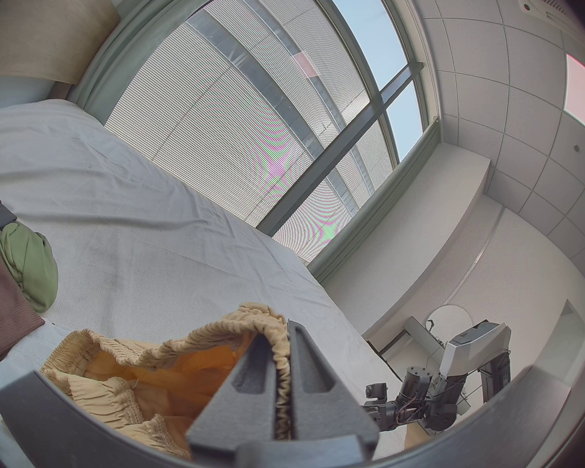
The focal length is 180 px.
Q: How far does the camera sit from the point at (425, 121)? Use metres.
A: Roughly 1.963 metres from the viewpoint.
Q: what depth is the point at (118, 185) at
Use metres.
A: Its depth is about 0.386 metres.
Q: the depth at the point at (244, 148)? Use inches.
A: Roughly 44.3 inches from the viewpoint.
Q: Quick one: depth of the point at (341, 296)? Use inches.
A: Somewhere near 79.6 inches.
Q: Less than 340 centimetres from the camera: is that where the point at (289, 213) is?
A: Yes.
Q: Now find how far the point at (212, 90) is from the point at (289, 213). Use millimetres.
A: Best guess: 1050 millimetres.
